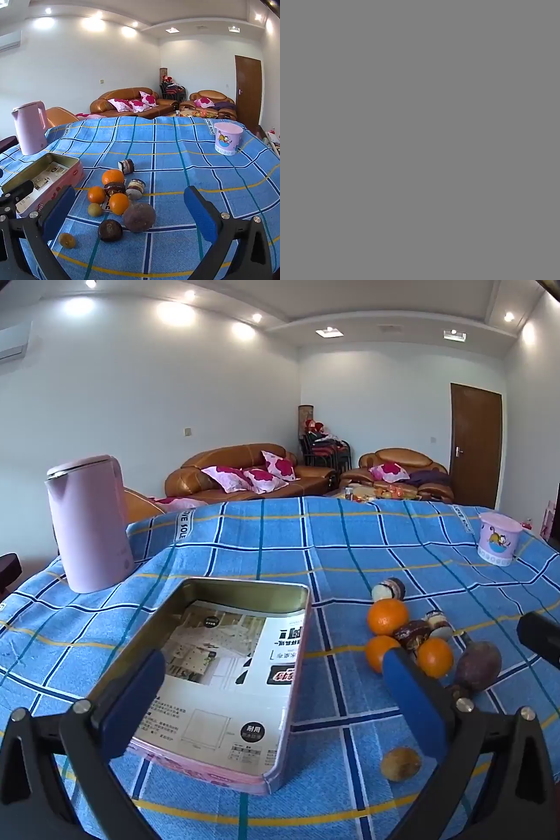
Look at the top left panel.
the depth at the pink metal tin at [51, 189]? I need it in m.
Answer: 0.203 m
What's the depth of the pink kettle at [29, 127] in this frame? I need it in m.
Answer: 0.397 m
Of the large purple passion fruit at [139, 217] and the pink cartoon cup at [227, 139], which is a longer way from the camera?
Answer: the pink cartoon cup
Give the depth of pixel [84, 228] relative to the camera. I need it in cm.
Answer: 16.9 cm
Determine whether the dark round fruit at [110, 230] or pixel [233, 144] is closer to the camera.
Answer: the dark round fruit at [110, 230]
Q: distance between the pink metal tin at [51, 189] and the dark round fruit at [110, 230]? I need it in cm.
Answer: 14.3 cm
